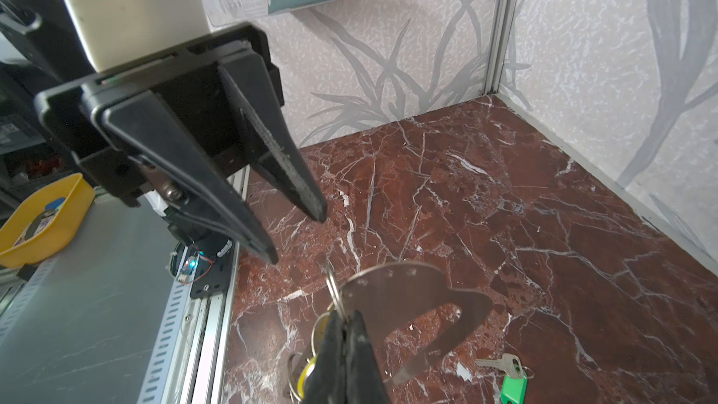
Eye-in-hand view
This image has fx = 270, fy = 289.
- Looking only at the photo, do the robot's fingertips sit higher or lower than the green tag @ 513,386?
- higher
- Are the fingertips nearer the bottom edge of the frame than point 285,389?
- no
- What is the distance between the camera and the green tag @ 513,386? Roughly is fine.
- 33 centimetres
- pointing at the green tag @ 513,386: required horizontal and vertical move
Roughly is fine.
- 21 centimetres right; 28 centimetres down
